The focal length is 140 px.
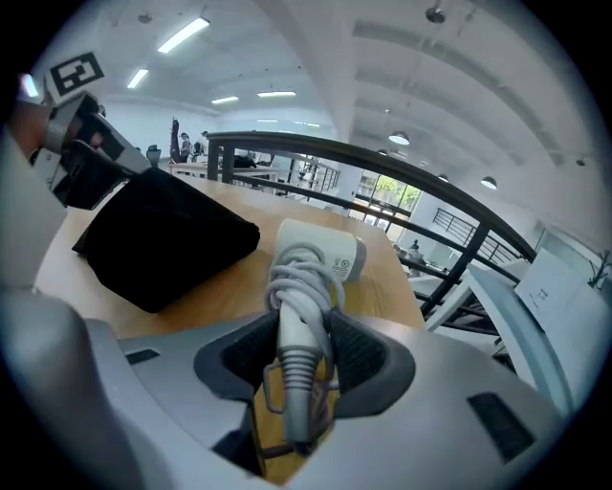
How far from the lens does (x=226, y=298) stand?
5.96 inches

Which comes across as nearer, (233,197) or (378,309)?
(378,309)

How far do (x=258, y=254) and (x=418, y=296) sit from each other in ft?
2.680

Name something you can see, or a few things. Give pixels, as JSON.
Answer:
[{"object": "grey cord", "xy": [301, 278]}]

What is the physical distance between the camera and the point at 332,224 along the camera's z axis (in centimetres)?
41.8

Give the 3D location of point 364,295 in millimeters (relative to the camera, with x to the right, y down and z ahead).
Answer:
(89, 82, 199)

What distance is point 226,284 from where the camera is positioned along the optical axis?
0.167 m

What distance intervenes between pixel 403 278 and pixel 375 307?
0.418 ft

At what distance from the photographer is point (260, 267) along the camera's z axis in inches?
8.19

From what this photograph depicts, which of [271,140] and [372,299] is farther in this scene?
[271,140]

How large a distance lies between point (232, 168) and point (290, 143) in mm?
410

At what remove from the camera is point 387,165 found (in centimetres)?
46.6

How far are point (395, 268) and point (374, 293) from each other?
0.119m

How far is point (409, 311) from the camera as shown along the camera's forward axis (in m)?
0.181

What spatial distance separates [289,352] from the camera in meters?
0.076

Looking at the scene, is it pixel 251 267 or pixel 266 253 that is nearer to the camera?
pixel 251 267

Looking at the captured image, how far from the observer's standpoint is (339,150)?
501mm

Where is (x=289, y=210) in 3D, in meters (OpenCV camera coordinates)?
(-0.051, -0.096, 0.446)
